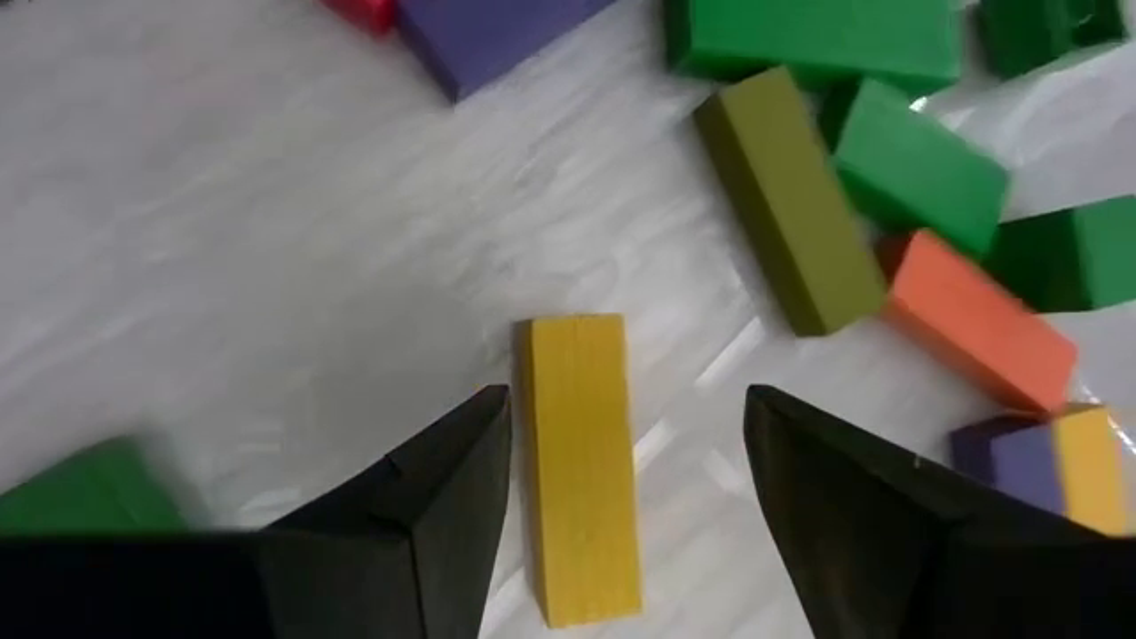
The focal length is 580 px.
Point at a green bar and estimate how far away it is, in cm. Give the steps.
Position in the image: (755, 123)
Opposite edges: (738, 85), (844, 326)
Span in pixels = √((844 - 738)² + (326 - 85)²) = 263 px
Actual span ≈ 7.1 cm
Depth = focal length · actual span / span in pixels = 580 · 7.1 / 263 = 15.7 cm
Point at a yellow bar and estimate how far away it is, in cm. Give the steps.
Position in the image: (577, 366)
Opposite edges: (535, 473), (632, 467)
Span in pixels = √((632 - 535)² + (473 - 467)²) = 97 px
Actual span ≈ 2.4 cm
Depth = focal length · actual span / span in pixels = 580 · 2.4 / 97 = 14.4 cm
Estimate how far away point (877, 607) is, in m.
0.068
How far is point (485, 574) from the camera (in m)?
0.088
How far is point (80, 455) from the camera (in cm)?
11.6
